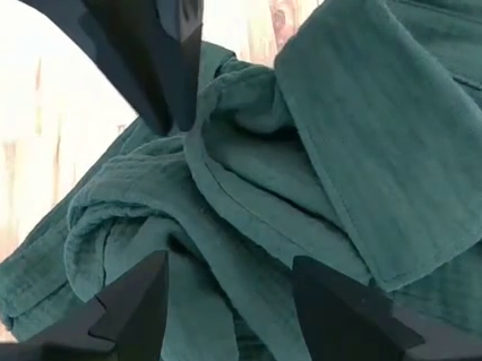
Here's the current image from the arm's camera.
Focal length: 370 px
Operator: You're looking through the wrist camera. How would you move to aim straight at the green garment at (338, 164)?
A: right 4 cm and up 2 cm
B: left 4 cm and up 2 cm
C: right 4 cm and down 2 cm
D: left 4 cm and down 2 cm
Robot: A
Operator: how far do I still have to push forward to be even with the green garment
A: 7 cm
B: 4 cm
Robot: B
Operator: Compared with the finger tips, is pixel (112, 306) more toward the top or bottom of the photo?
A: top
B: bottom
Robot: B
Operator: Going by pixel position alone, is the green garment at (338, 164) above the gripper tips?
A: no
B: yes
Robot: B
